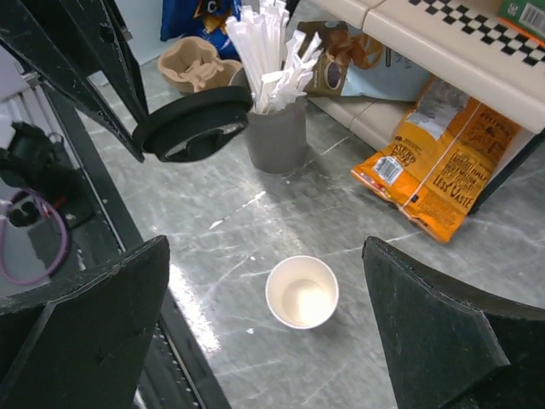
**Question:** Is the black lid located at <192, 128> or is the pulp carrier located at <192, 64> the farther one from the camera? Tell me briefly.
**Answer:** The pulp carrier, I'd say.

**Question:** I want to know how far the pulp carrier located at <192, 64> is from point <384, 267>. Answer in a sentence.
**Answer:** I get 672mm.

**Question:** Find the distance between point <239, 381> and the camera. Tell me briefly.
**Answer:** About 455mm.

**Question:** Range to the grey stick cup located at <277, 137>? Tell me briefly.
**Answer:** Close to 495mm.

**Question:** Need depth of point <387, 316> from the camera. Tell me briefly.
**Answer:** 118mm, roughly.

**Question:** Is it point <116, 302> or point <150, 364> that's farther from the camera? Tell me briefly.
**Answer:** point <150, 364>

